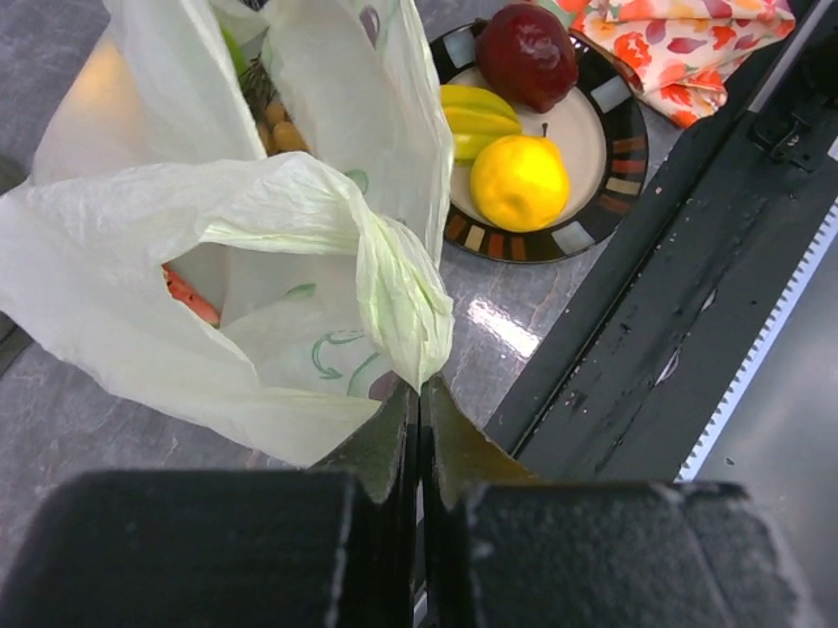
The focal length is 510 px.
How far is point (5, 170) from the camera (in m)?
0.393
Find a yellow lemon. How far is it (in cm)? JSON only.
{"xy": [519, 175], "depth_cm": 37.4}
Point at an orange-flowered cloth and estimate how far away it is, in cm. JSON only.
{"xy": [676, 49], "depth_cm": 44.1}
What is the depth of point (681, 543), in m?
0.031
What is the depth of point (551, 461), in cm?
40.6
